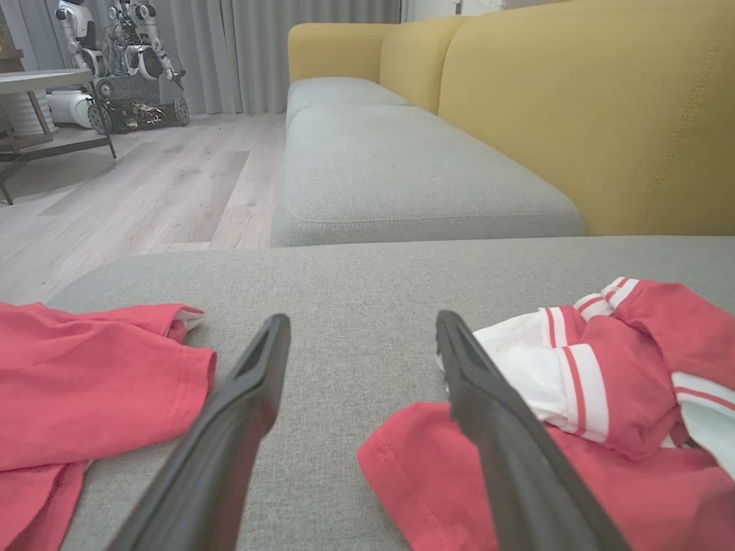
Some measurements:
1. Depth reading at the garment @ (636, 399) in m? Return JSON.
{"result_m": 0.19}
2. Checking: how far is the spot at (423, 456) from the garment @ (636, 399) in m? Return JSON.
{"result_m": 0.12}
3. Camera distance of the spot at (125, 194) in m? Return JSON.
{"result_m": 1.61}
4. Check: the spot at (93, 475) nearer than 0.4m to camera? Return JSON.
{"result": true}
5. How far back is the spot at (149, 80) relative to the spot at (171, 233), as seen by the camera in m? Return JSON.
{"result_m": 1.47}
6. Estimate the camera's range to the spot at (311, 67). Measure in m. Return JSON.
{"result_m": 2.61}
